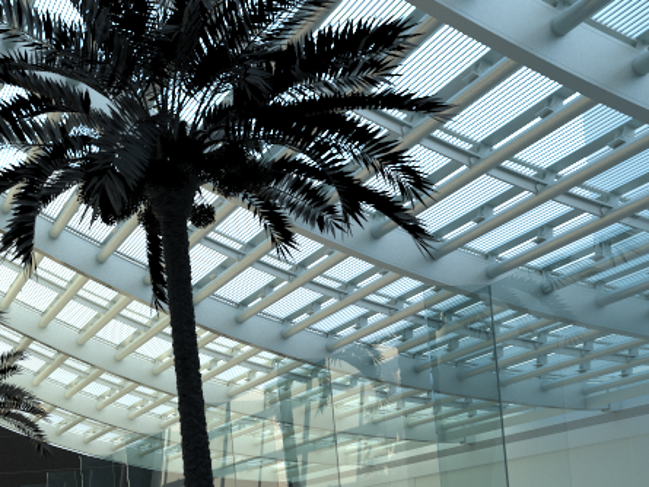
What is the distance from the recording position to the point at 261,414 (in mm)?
13214

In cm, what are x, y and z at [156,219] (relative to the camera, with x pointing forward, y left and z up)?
(1255, 162, 23)

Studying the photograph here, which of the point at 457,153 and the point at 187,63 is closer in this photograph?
the point at 187,63

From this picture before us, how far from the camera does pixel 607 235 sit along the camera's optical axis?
312 inches

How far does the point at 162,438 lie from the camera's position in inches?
655

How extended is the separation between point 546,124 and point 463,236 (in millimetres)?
3653

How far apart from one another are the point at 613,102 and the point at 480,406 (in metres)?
5.65

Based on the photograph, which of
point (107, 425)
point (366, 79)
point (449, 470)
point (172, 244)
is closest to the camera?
point (449, 470)

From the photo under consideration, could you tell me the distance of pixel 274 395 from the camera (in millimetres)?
12864

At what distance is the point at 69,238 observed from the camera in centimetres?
2361

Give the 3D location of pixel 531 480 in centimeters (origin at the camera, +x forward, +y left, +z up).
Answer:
(854, -139, -156)

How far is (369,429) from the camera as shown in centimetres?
1084

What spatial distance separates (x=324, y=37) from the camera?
12251 millimetres

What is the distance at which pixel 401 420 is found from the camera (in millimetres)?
10292

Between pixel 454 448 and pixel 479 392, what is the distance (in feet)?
1.43

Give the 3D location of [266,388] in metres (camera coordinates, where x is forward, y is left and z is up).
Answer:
(13.09, 0.58, -1.46)

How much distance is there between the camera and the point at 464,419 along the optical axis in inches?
346

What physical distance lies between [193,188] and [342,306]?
10.5 m

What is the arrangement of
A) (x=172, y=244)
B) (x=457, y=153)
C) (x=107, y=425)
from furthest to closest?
(x=107, y=425), (x=457, y=153), (x=172, y=244)

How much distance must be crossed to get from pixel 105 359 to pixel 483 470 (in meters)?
21.7

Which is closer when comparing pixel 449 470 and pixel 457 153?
pixel 449 470

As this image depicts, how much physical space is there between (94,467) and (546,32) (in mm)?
9565

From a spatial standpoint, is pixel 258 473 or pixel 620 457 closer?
pixel 620 457
